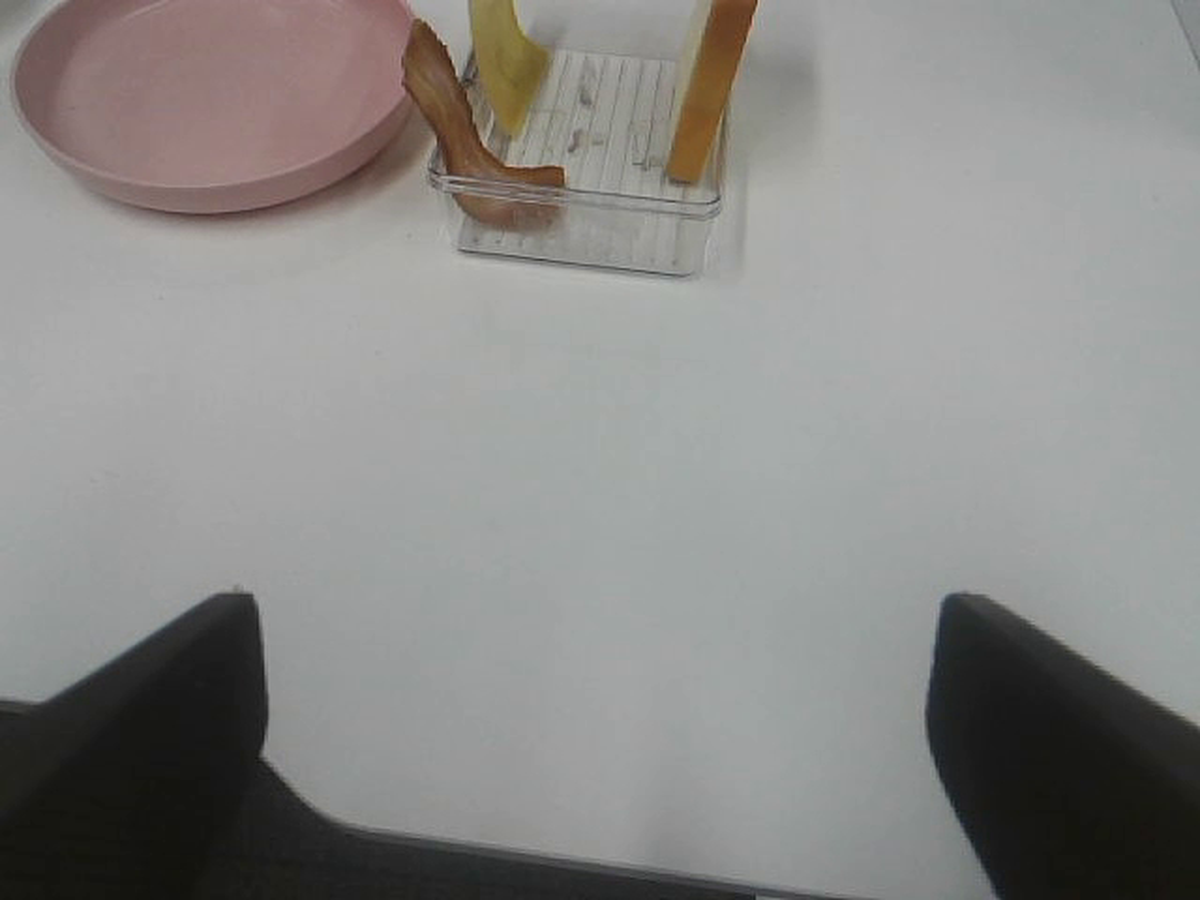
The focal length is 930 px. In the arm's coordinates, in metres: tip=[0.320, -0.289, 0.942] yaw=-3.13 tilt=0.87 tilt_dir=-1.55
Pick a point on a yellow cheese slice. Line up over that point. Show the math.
Yellow cheese slice: pixel (510, 60)
Spot straight below the gripper: (595, 829)
Gap right in the picture ≈ -0.042 m
Gap up in the picture ≈ 0.372 m
Picture right, in the arm's axes = (cos(yaw), sin(yaw)) = (cos(-3.13), sin(-3.13)) = (-1.000, -0.012)
Picture up, in the arm's axes = (-sin(yaw), cos(yaw)) = (0.012, -1.000)
Move = gap right × picture right + gap up × picture up = -0.042 × (-1.000, -0.012) + 0.372 × (0.012, -1.000) = (0.046, -0.371) m
Target = tip + move = (0.320, -0.289) + (0.046, -0.371) = (0.366, -0.660) m
Length of the move = √(0.046² + (-0.371)²) = 0.374 m
Lined up before moving (within 0.02 m)? 0.374 ≥ 0.02, so no
